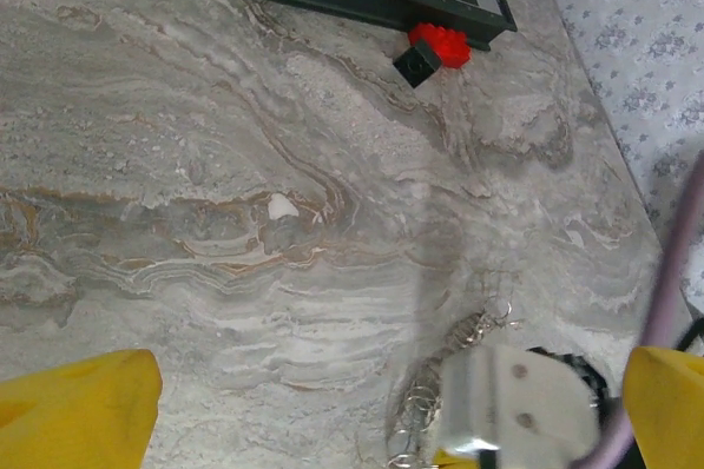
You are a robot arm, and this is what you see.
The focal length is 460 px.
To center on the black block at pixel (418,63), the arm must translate right.
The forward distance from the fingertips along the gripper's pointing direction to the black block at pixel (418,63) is 36 centimetres.
